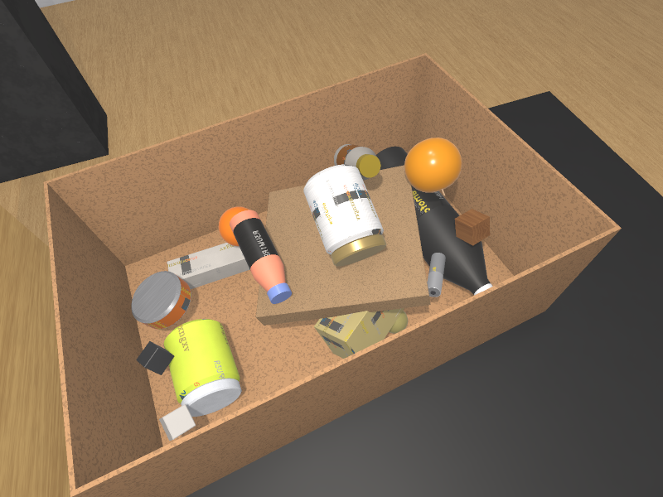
Is the surface at (x=601, y=108) more remote from the camera than the jar seen at (x=202, y=367)? Answer in JSON. -> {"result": true}
Is the surface at (x=75, y=436) nearer to the camera than the can seen at (x=161, y=300), or the other way round? Answer in JSON. -> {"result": "surface at (x=75, y=436)"}
how much further back is the surface at (x=575, y=139) compared to the cube seen at (x=155, y=358)
(in cm) Answer in JSON. -> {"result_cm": 31.3}
Compare the depth of the surface at (x=348, y=69) and the surface at (x=155, y=426). Which is farther? Answer in JSON. -> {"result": "surface at (x=348, y=69)"}
